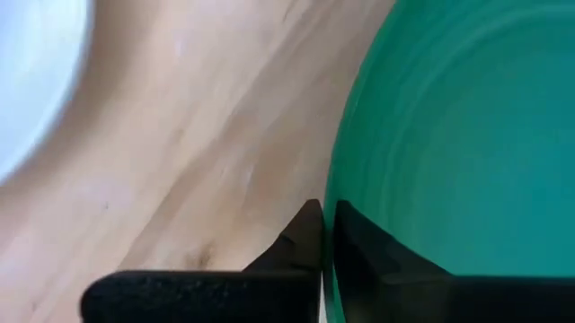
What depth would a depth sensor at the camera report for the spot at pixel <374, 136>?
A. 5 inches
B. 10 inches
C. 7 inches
A.

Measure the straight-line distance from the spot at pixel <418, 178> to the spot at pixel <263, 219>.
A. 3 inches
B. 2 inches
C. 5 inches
A.

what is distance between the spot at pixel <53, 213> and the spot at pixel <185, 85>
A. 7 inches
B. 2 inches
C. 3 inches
C.

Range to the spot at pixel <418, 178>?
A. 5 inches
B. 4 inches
A.

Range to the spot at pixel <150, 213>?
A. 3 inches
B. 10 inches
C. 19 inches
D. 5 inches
D.

